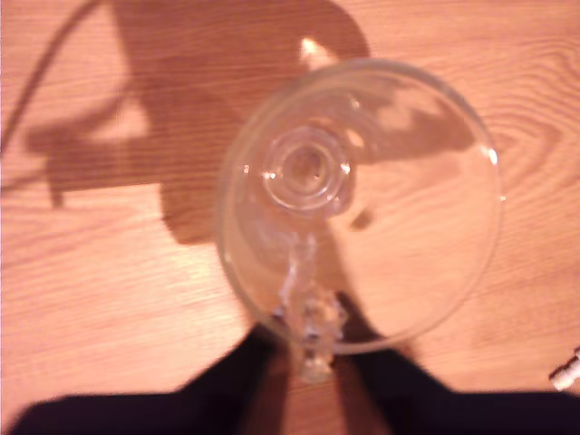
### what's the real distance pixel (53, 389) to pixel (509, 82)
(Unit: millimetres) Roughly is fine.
The distance of pixel (53, 389) from pixel (509, 82) is about 269mm.

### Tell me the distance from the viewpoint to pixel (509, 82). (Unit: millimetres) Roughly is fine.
Pixel (509, 82) lies at roughly 198mm from the camera.

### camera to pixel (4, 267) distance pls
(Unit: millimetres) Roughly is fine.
Measured from the camera, pixel (4, 267) is 188mm away.

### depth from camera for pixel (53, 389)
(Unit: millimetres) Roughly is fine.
The scene depth at pixel (53, 389) is 204mm.

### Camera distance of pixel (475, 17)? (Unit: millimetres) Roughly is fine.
The camera sees pixel (475, 17) at a depth of 189mm.

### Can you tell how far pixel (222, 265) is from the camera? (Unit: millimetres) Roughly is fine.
From the lens, pixel (222, 265) is about 201mm away.

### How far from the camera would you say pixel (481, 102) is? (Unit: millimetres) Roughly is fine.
The camera is separated from pixel (481, 102) by 199mm.

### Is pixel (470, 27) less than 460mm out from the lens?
Yes

